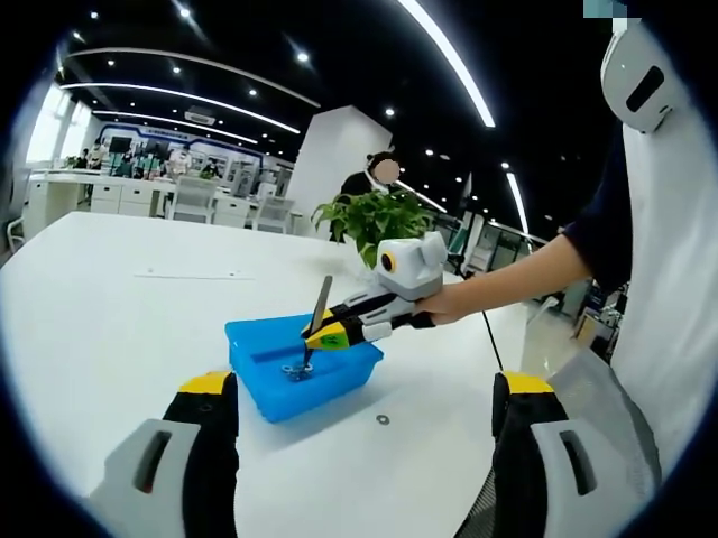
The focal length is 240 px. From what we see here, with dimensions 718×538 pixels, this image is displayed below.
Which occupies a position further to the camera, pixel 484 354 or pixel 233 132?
pixel 233 132

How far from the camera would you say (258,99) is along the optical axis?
3424 millimetres

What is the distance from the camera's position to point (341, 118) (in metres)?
3.071

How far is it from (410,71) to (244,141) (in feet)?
14.806

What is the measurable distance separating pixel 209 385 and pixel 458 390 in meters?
0.364

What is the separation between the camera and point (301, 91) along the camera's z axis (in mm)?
3021

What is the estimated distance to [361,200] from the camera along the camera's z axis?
2.636 feet

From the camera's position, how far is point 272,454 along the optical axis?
14.9cm

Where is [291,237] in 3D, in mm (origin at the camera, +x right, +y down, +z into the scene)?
(-388, -178, 1218)

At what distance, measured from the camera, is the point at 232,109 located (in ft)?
11.922

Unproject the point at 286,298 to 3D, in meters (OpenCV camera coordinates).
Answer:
(-0.163, 0.060, 0.479)

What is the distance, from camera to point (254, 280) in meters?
0.505

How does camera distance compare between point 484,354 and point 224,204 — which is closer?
point 484,354

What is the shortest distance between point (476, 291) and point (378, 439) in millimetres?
215

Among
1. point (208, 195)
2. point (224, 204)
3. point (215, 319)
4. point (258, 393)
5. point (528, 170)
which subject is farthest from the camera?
point (528, 170)

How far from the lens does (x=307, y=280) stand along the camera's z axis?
0.633m

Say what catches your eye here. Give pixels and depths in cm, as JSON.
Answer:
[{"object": "container", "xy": [338, 387], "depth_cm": 24.3}, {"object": "lone washer", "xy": [381, 420], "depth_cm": 23.5}]

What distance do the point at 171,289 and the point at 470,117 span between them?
3.703m
